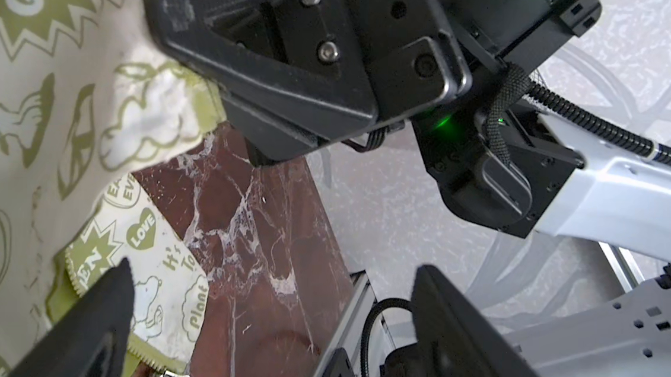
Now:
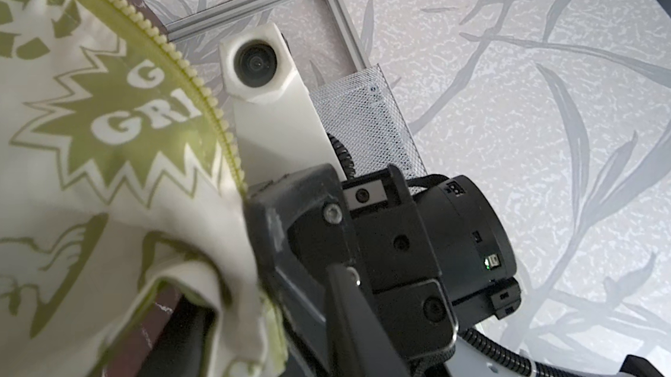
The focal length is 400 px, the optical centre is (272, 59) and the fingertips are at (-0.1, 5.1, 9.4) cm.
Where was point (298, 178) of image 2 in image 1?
out of view
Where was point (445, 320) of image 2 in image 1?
[436, 73]
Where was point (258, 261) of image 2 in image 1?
[156, 42]
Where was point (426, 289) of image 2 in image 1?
[417, 48]
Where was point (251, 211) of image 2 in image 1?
[149, 2]
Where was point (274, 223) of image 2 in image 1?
[179, 6]
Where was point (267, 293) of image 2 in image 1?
[190, 67]
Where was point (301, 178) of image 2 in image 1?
out of view
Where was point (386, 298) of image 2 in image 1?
[377, 65]
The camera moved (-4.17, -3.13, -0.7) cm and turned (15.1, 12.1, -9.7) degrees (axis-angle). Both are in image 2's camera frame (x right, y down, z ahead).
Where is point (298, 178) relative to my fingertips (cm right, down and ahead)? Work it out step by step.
Same point in image 1: out of view, so can't triangulate
Depth by eye ≈ 14.0 cm
Right of the camera ≈ 0.9 cm
Down from the camera ≈ 3.9 cm
From the fingertips = (right, down, depth) - fingertips = (0.9, 3.9, 14.0) - (-0.1, 5.1, 9.4) = (1.0, -1.2, 4.6) cm
Between the fingers? no
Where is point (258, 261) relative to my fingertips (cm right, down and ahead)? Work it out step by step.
Same point in image 1: (156, 42)
Lens distortion: small
With the camera's turn undone = (156, 42) rotated by (-15.1, -12.1, 9.7) degrees = (49, 123)
Disparity in x = 49 - 258 = -209 px
Pixels from centre = 49 - 272 = -223 px
Depth = (focal length · move right - pixels from centre · move ahead) / disparity = (400 · (-4.17) - (-223) · (-0.7)) / (-209) = (-1668 - 156.1) / (-209) = -1824.1 / (-209) = 8.7 cm
Right of the camera ≈ -0.3 cm
Down from the camera ≈ 4.1 cm
From the fingertips = (right, down, depth) - fingertips = (-0.3, 4.1, 8.7) - (-0.1, 5.1, 9.4) = (-0.2, -1.0, -0.7) cm
Between the fingers? maybe
